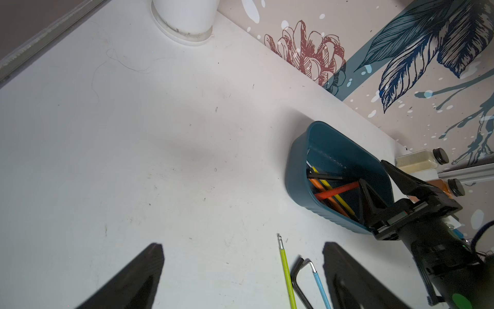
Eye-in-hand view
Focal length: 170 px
> Estimate the distance between the fingertips and the storage box located at (299,171). Answer in centimeters.
22.6cm
> Robot, how far forward along the tool axis is the red hex key located at (336,191) from your fingertips (centimeters)?
22.2cm
> Estimate the left/right move needed to align the gripper with the red hex key located at (336,191). Answer in centimeters.
right by 19.2cm
